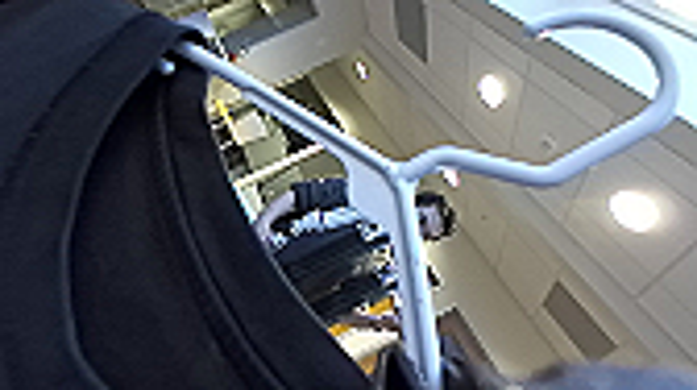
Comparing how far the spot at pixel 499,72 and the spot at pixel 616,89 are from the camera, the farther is the spot at pixel 499,72.
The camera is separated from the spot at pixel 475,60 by 286 cm.
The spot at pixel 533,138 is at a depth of 257 cm.
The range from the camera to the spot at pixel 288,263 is 130 cm.
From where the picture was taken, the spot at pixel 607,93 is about 189 cm away.
